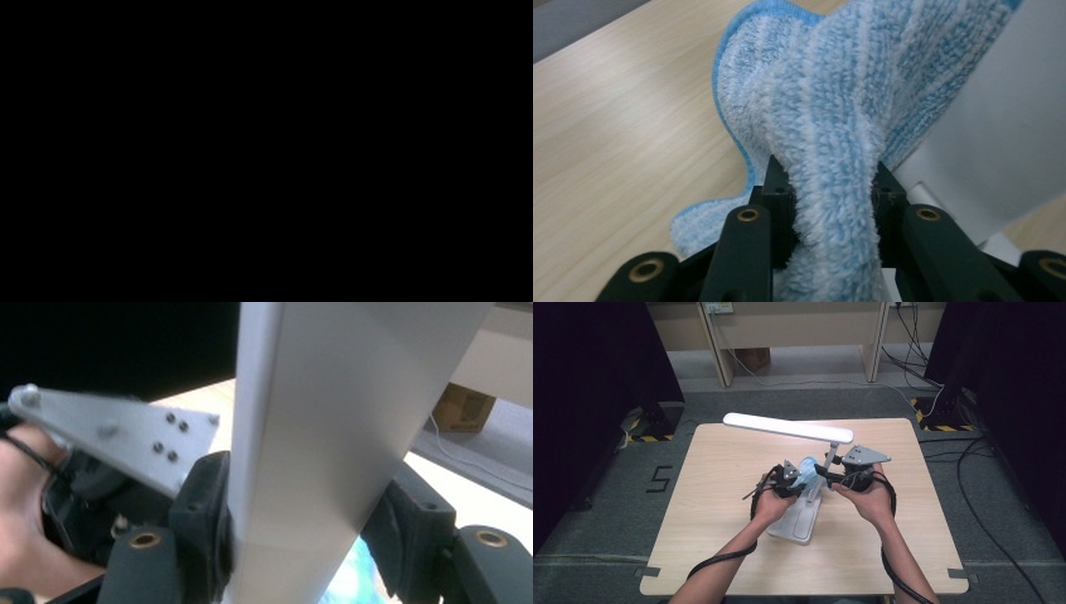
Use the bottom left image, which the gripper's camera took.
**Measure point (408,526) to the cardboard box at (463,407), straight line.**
approximately 1.906 m

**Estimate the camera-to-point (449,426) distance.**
approximately 1.799 m

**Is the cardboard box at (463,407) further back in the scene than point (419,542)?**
yes

